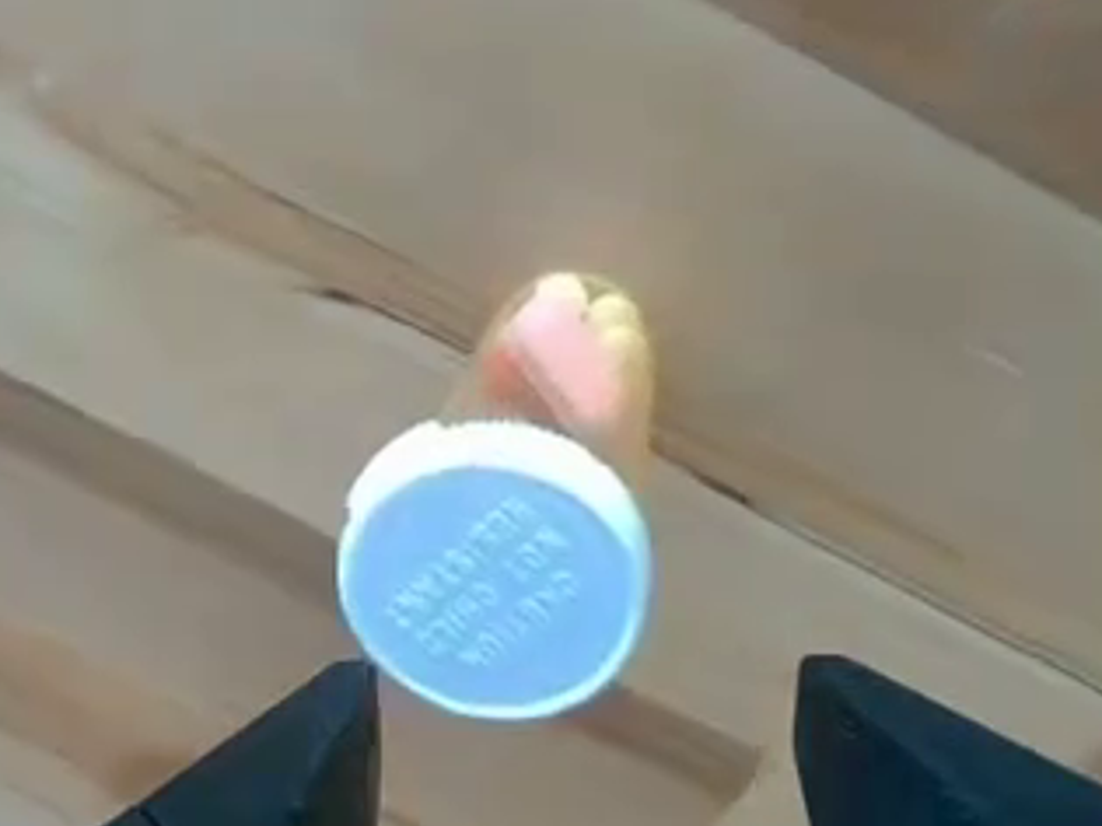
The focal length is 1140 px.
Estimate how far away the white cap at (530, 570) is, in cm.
8.5
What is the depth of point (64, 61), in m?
0.143
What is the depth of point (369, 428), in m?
0.161
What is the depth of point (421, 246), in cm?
14.7
